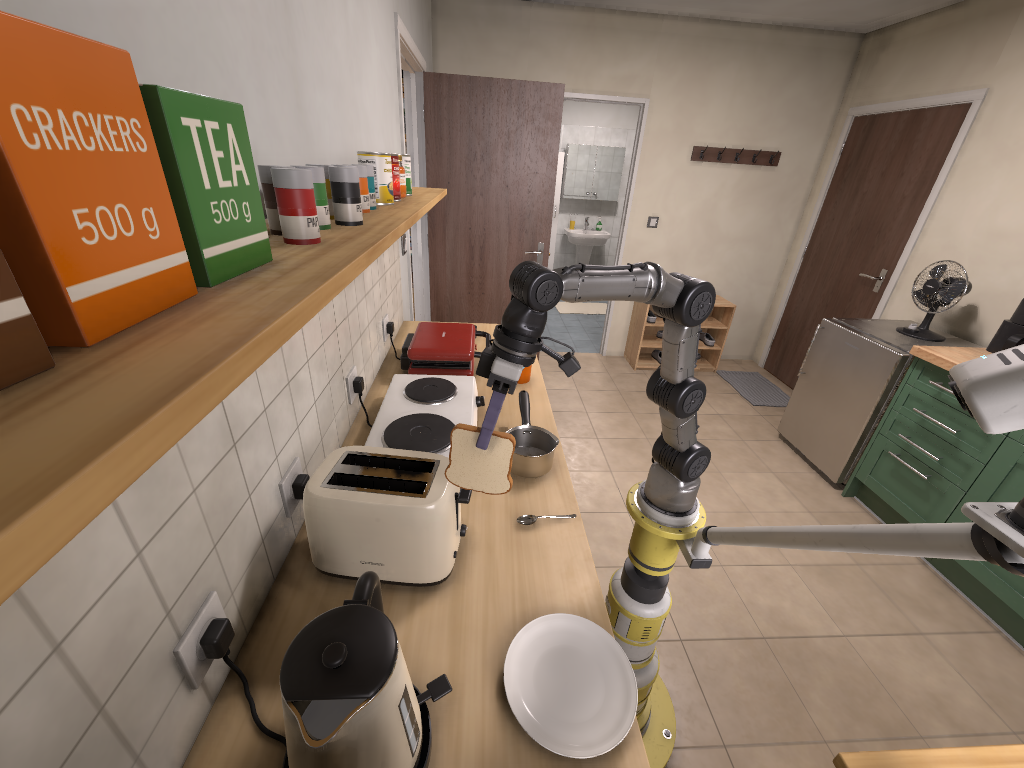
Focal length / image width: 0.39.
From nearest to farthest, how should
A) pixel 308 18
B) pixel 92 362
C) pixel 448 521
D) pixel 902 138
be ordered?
pixel 92 362, pixel 448 521, pixel 308 18, pixel 902 138

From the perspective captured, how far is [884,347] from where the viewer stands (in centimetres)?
215.3

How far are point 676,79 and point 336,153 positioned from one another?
9.892 feet

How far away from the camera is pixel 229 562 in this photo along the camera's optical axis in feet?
2.07

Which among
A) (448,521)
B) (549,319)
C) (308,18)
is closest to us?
(448,521)

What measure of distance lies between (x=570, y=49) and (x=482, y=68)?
61.6 cm

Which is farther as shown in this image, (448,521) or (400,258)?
(400,258)

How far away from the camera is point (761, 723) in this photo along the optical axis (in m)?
1.38

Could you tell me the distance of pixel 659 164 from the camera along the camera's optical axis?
3.29 metres

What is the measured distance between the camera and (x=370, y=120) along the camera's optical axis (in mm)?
1357

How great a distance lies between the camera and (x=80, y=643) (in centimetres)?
39.3

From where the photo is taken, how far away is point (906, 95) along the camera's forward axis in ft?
8.79

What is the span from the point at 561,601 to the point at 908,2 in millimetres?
3762

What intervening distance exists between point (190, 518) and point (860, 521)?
285.0 centimetres

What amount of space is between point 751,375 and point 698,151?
1913 mm

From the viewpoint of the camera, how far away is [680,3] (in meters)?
2.67

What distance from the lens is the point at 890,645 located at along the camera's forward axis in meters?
1.64

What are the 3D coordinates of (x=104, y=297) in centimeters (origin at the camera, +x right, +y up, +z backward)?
(-23.9, 5.1, -25.0)

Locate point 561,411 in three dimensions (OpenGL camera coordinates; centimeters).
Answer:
(35.4, -19.7, -305.0)

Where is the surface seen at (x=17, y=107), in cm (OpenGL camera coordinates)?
(-23.3, 13.0, -20.1)

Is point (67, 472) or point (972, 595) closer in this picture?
point (67, 472)

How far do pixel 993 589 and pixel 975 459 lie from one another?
50.9 cm

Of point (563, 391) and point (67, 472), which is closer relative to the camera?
point (67, 472)
